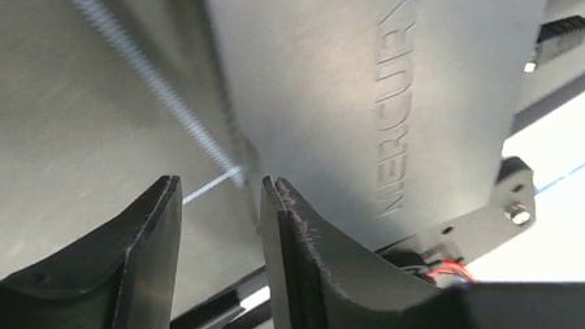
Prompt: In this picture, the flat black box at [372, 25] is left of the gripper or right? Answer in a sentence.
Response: In this image, the flat black box at [372, 25] sits on the gripper's right.

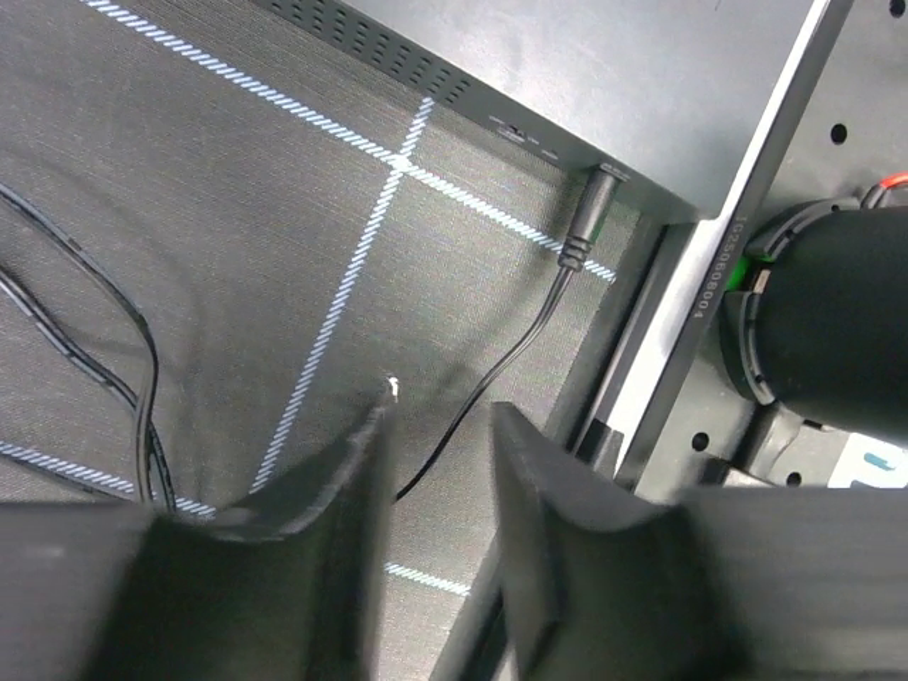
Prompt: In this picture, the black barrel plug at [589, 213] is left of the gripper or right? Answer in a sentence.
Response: In this image, the black barrel plug at [589, 213] sits on the gripper's right.

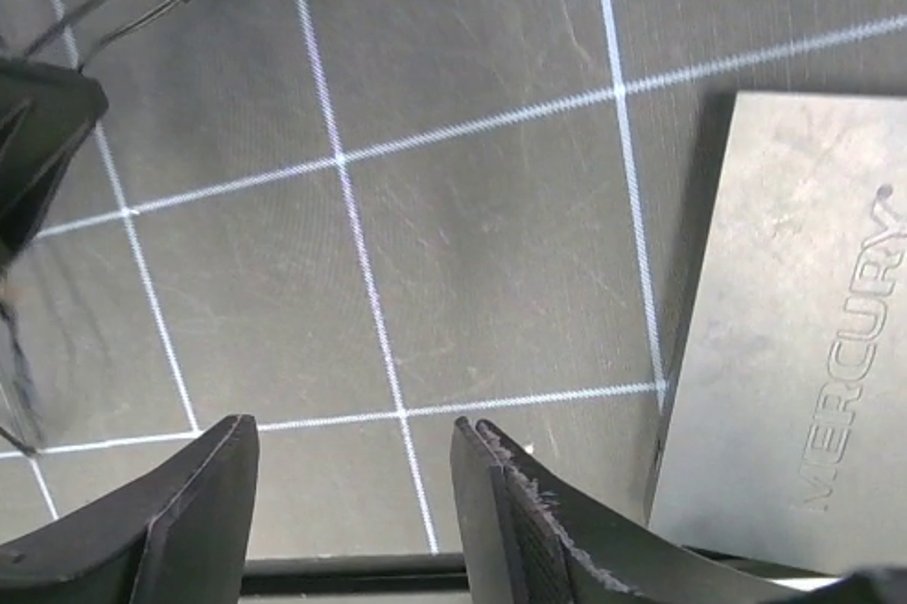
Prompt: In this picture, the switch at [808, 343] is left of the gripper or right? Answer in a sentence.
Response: In this image, the switch at [808, 343] sits on the gripper's right.

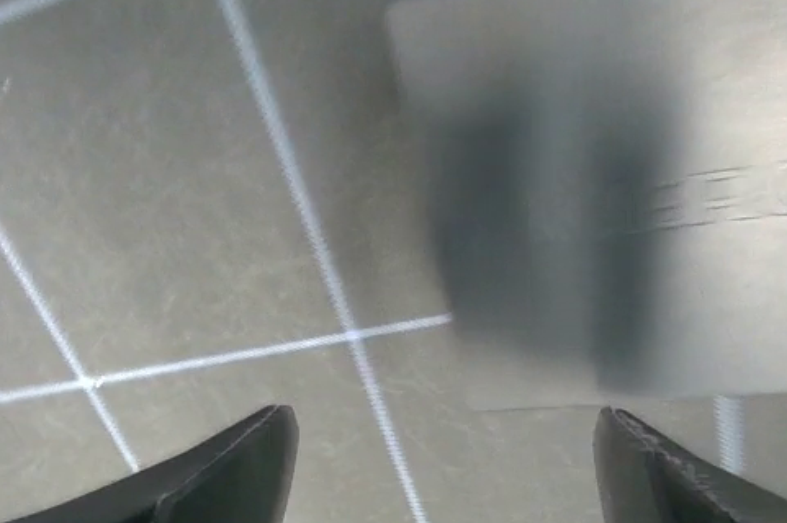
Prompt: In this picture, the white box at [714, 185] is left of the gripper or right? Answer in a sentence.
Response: In this image, the white box at [714, 185] sits on the gripper's right.

